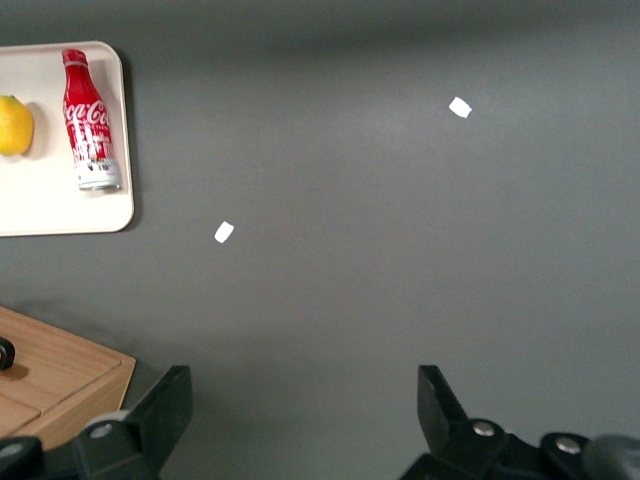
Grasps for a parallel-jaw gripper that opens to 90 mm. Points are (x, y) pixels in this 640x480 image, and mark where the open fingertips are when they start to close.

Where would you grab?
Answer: [[64, 133], [124, 131]]

